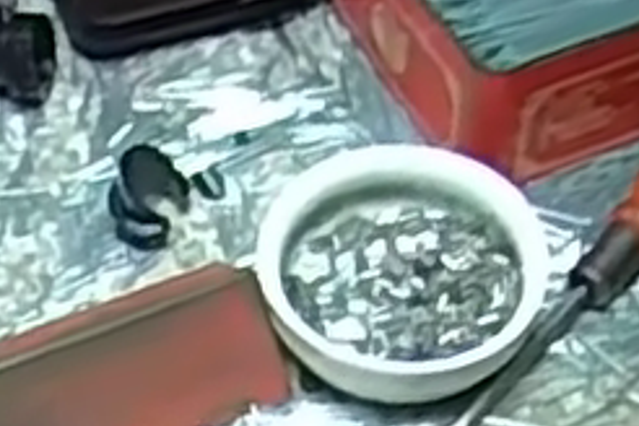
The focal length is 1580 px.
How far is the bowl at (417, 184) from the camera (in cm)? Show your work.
Opposite edges: (254, 274), (550, 274)
Real size ~ 7.7 cm
Apparent size = 550 - 254 = 296 px
Depth = focal length * real size / apparent size = 1580 * 7.7 / 296 = 41.1 cm
